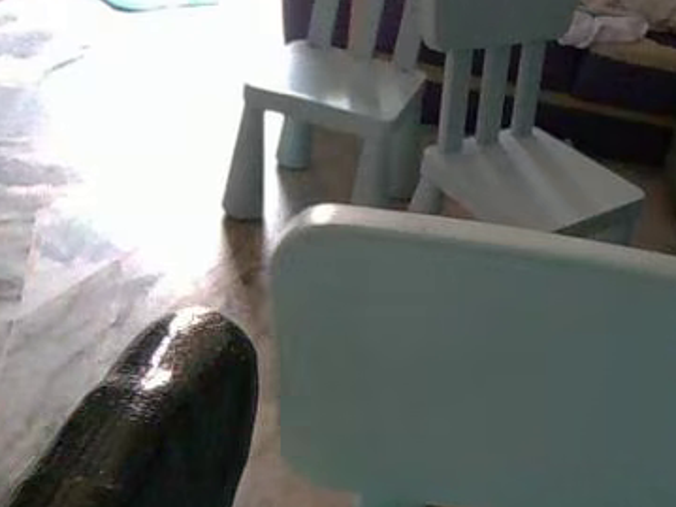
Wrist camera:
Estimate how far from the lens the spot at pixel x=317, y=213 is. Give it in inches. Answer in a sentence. The spot at pixel x=317, y=213 is at a depth of 17.0 inches.
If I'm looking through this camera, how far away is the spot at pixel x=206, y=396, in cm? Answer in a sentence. From where the picture was taken, the spot at pixel x=206, y=396 is about 8.6 centimeters away.
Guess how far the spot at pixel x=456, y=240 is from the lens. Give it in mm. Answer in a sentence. The estimated depth of the spot at pixel x=456, y=240 from the camera is 410 millimeters.
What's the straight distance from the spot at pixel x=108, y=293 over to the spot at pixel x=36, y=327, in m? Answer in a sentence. The Euclidean distance from the spot at pixel x=108, y=293 to the spot at pixel x=36, y=327 measures 0.131 meters.
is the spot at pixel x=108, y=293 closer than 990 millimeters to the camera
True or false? False.
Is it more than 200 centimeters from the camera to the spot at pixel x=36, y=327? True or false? False.
